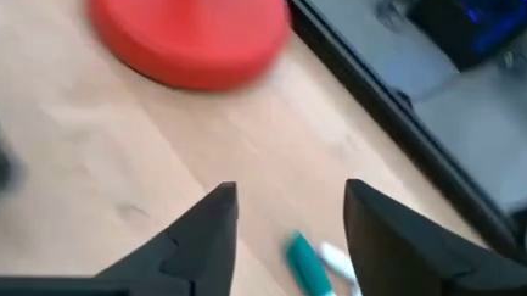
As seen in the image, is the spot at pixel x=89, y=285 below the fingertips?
yes
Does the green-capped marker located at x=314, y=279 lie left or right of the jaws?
right
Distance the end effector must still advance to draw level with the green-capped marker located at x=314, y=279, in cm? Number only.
8.5
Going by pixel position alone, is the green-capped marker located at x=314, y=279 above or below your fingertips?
below
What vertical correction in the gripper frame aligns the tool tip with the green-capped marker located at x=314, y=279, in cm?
10.4 down
